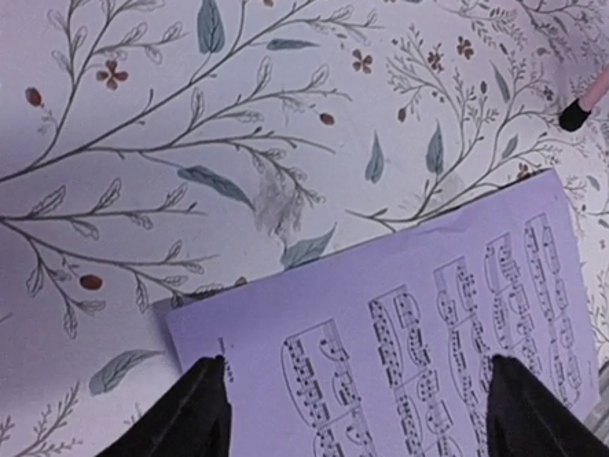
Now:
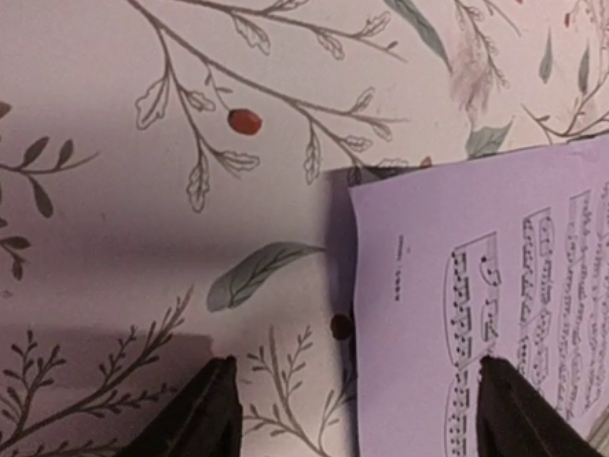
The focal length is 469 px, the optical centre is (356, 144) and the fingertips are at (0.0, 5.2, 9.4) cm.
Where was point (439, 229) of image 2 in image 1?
[262, 327]
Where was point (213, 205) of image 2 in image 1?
[81, 333]
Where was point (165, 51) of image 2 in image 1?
[36, 251]
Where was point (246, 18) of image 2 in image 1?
[80, 220]
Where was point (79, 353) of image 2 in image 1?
[21, 420]
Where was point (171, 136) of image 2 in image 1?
[49, 298]
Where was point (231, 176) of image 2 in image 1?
[89, 315]
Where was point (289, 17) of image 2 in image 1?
[108, 211]
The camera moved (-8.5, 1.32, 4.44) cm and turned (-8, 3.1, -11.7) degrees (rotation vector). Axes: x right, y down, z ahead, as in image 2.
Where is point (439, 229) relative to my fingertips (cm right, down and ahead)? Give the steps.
Same point in image 1: (262, 327)
Lens distortion: noticeable, but triangulation still works here
Corrected for the turn = (262, 327) rotated by (8, -3.1, 11.7) degrees = (212, 233)
Shift in x = 212 - 439 = -227 px
Pixels from centre = 212 - 356 = -144 px
Depth = (focal length × move right - pixels from centre × move ahead) / shift = (469 × (-8.5) - (-144) × 4.44) / (-227) = (-3986.5 - (-639.36)) / (-227) = -3347.14 / (-227) = 14.7 cm
Right of the camera = (x - centre x) × depth / focal length = (439 - 356) × 14.7 / 469 = 2.6 cm
Down from the camera = (y - centre y) × depth / focal length = (229 - 144) × 14.7 / 469 = 2.7 cm
From the fingertips = (right, down, depth) - fingertips = (2.6, 2.7, 14.7) - (0.0, 5.2, 9.4) = (2.6, -2.5, 5.3) cm
If I closed now, would that point be between the fingertips? no
